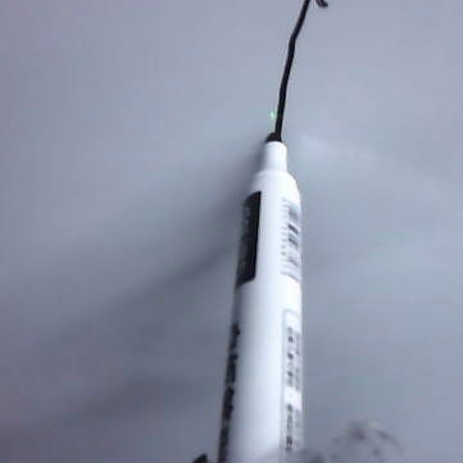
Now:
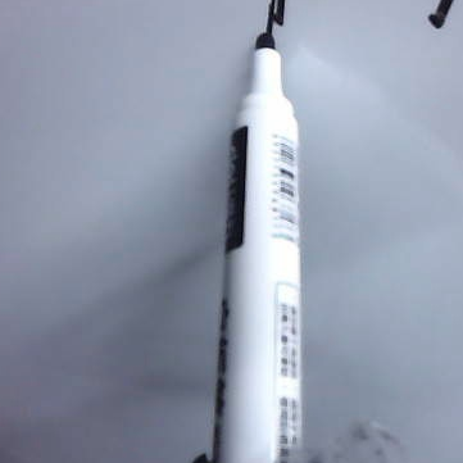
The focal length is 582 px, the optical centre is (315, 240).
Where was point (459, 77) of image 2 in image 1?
[422, 201]
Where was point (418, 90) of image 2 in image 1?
[389, 207]
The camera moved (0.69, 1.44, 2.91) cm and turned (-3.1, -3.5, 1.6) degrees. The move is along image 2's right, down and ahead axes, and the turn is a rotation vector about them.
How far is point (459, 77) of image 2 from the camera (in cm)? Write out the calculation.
Same point in image 1: (422, 201)
Lens distortion: small
With the camera's turn undone = (422, 201) rotated by (3.1, 3.5, -1.6) degrees = (458, 165)
Shift in y = 165 - 77 = 88 px
Pixels from centre = 165 - 240 = -75 px
Depth = (focal length * move down - pixels from centre * move ahead) / shift = (582 * 1.44 - (-75) * 2.91) / 88 = (838.08 - (-218.25)) / 88 = 1056.33 / 88 = 12.0 cm
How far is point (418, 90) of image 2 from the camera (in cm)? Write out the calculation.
Same point in image 1: (389, 207)
Lens distortion: small
With the camera's turn undone = (389, 207) rotated by (3.1, 3.5, -1.6) degrees = (424, 172)
Shift in y = 172 - 90 = 82 px
Pixels from centre = 172 - 240 = -68 px
Depth = (focal length * move down - pixels from centre * move ahead) / shift = (582 * 1.44 - (-68) * 2.91) / 82 = (838.08 - (-197.88)) / 82 = 1035.96 / 82 = 12.6 cm
